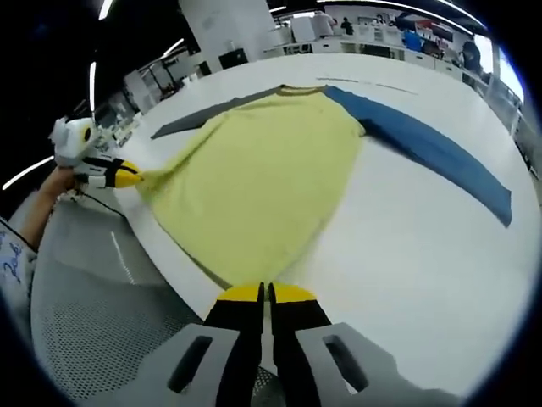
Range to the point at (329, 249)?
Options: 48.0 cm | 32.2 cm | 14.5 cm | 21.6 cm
14.5 cm

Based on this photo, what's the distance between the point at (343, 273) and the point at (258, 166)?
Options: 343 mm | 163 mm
163 mm

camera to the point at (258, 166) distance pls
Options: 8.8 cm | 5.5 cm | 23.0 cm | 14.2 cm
23.0 cm

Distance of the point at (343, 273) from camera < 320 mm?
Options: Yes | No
Yes

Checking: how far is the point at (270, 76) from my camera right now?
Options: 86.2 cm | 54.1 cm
54.1 cm

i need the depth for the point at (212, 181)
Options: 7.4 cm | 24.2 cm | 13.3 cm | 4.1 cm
24.2 cm

